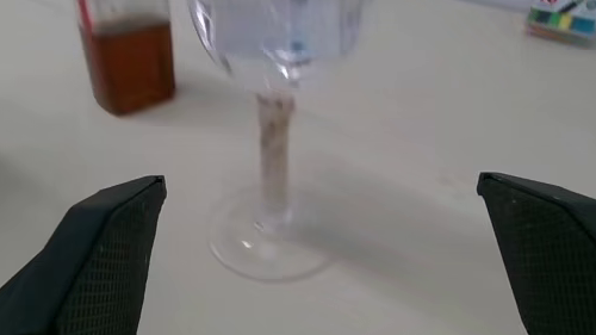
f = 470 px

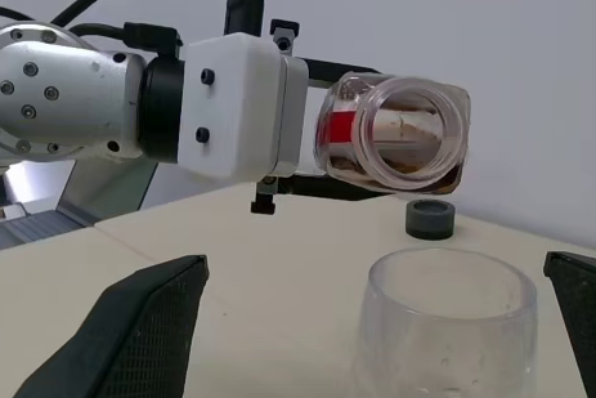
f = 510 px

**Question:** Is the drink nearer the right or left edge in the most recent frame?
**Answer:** right

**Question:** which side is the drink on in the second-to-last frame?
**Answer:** left

